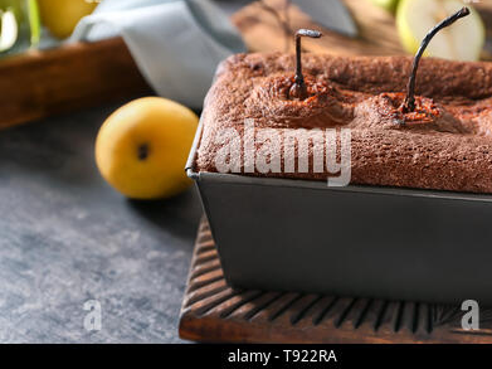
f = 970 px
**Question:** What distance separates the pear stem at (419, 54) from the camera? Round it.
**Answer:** approximately 0.50 m

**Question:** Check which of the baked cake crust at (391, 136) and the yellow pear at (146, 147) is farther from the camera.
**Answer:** the yellow pear

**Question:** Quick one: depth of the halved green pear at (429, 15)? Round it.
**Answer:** approximately 0.73 m

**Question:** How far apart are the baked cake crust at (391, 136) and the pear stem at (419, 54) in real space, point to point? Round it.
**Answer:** approximately 0.04 m

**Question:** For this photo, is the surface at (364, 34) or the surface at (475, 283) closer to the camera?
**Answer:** the surface at (475, 283)

